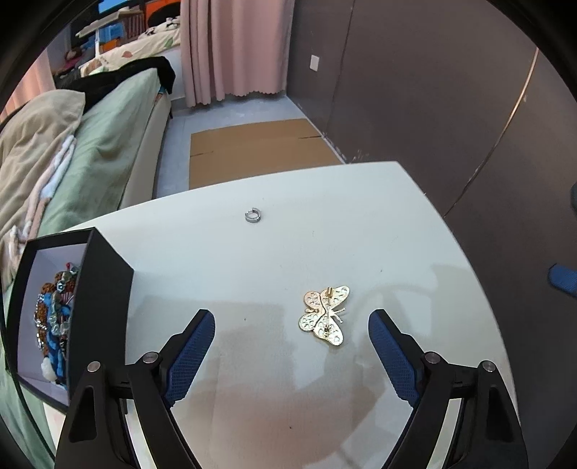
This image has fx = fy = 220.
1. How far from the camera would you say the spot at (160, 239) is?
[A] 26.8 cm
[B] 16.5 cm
[B]
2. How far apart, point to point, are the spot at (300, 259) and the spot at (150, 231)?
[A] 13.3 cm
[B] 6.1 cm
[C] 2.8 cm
[A]
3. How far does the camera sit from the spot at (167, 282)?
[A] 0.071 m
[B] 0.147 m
[B]
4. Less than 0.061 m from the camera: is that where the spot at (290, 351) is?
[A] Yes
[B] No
[B]
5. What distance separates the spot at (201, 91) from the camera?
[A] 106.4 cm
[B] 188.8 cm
[A]
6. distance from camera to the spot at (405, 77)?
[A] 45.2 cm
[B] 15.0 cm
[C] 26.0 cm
[A]
